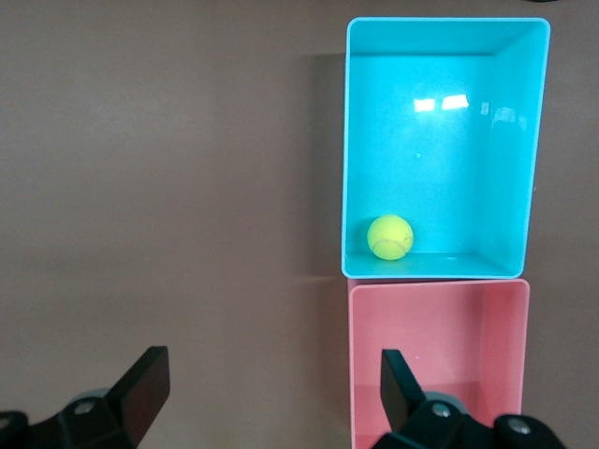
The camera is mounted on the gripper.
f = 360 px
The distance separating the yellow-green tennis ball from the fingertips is 371 mm.
